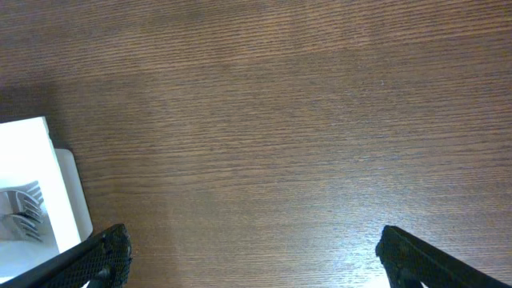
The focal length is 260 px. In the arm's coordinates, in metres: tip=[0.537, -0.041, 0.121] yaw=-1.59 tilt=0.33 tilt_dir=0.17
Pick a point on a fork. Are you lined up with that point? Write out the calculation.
Fork: at (18, 225)
Spot straight below the gripper: (263, 168)
Gap right in the image ≈ -0.221 m
Gap up in the image ≈ -0.055 m
Image right, in the arm's axes = (cos(yaw), sin(yaw)) = (cos(-1.59), sin(-1.59)) = (-0.019, -1.000)
Image up, in the arm's axes = (-sin(yaw), cos(yaw)) = (1.000, -0.019)
Move = gap right * image right + gap up * image up = -0.221 * (-0.019, -1.000) + (-0.055) * (1.000, -0.019) = (-0.051, 0.222) m
Target = tip + move = (0.537, -0.041) + (-0.051, 0.222) = (0.486, 0.181) m
Distance to move = sqrt((-0.051)^2 + 0.222^2) = 0.228 m
Lined up (within 0.02 m)? 0.228 >= 0.02, so no
